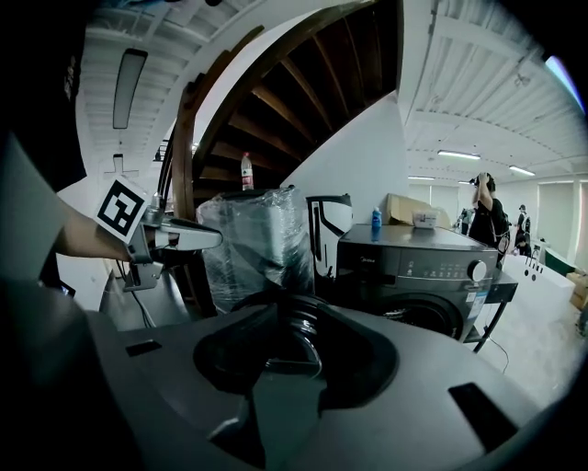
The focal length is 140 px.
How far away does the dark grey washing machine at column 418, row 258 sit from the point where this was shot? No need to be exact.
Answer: Around 34 cm.
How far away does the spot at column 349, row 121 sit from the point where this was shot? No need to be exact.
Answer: Around 139 cm.
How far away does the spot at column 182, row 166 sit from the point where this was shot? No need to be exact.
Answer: Around 89 cm.
